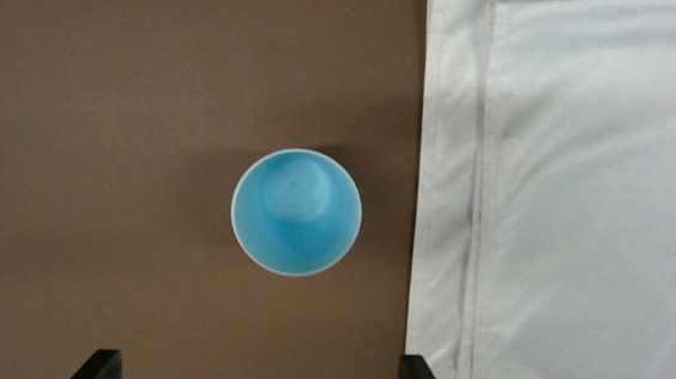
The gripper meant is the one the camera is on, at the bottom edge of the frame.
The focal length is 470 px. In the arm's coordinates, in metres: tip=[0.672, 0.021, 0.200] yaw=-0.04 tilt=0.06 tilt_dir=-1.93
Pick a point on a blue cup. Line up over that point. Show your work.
Blue cup: pixel (296, 208)
Going straight down, the gripper lands at: (278, 270)
Offset right in the picture ≈ 0.010 m
Offset up in the picture ≈ 0.025 m
Picture right, in the arm's axes = (cos(yaw), sin(yaw)) = (cos(-0.04), sin(-0.04)) = (0.999, -0.040)
Picture up, in the arm's axes = (-sin(yaw), cos(yaw)) = (0.040, 0.999)
Move = offset right × picture right + offset up × picture up = 0.010 × (0.999, -0.040) + 0.025 × (0.040, 0.999) = (0.011, 0.025) m
New position = tip + move = (0.672, 0.021) + (0.011, 0.025) = (0.683, 0.046) m
Length of the move = √(0.011² + 0.025²) = 0.027 m
Lined up to begin with (within 0.02 m)? 0.027 ≥ 0.02, so no
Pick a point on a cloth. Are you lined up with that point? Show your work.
Cloth: pixel (542, 314)
Going straight down, the gripper lands at: (278, 270)
Offset right in the picture ≈ 0.204 m
Offset up in the picture ≈ -0.063 m
Picture right, in the arm's axes = (cos(yaw), sin(yaw)) = (cos(-0.04), sin(-0.04)) = (0.999, -0.040)
Picture up, in the arm's axes = (-sin(yaw), cos(yaw)) = (0.040, 0.999)
Move = offset right × picture right + offset up × picture up = 0.204 × (0.999, -0.040) + (-0.063) × (0.040, 0.999) = (0.201, -0.071) m
New position = tip + move = (0.672, 0.021) + (0.201, -0.071) = (0.873, -0.050) m
Length of the move = √(0.201² + (-0.071)²) = 0.213 m
Lined up (within 0.02 m)? 0.213 ≥ 0.02, so no
